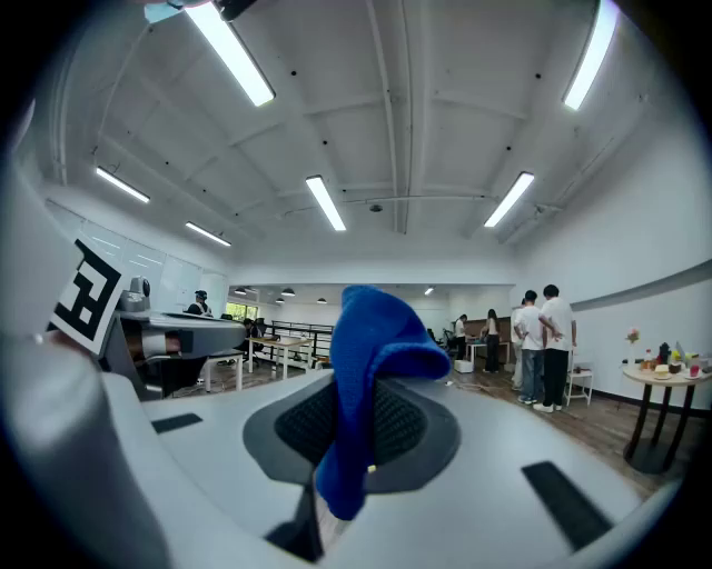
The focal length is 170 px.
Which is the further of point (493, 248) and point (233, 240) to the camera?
point (233, 240)

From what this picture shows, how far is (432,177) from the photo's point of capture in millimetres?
2364

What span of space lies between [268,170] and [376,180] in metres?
2.00

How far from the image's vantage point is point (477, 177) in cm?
212.7

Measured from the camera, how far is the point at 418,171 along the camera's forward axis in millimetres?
2139

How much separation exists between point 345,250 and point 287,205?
5.742 ft

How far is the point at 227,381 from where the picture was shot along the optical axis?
2256mm

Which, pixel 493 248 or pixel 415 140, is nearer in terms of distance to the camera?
pixel 415 140

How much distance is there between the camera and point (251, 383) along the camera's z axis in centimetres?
242.7

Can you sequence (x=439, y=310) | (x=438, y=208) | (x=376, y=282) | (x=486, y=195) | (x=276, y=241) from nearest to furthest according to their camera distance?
1. (x=486, y=195)
2. (x=438, y=208)
3. (x=376, y=282)
4. (x=276, y=241)
5. (x=439, y=310)

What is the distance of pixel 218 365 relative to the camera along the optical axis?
9.456 feet

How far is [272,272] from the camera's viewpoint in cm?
440.9

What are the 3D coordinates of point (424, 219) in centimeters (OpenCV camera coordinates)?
(143.0, -148.1, 346.4)

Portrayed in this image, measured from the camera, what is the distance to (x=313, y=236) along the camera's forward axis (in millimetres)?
4396

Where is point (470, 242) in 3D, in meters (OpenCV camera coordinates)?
(2.660, -1.047, 3.587)

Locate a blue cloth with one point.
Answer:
(374, 357)

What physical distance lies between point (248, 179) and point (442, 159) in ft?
11.48

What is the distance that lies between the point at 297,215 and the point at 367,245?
1.89 metres
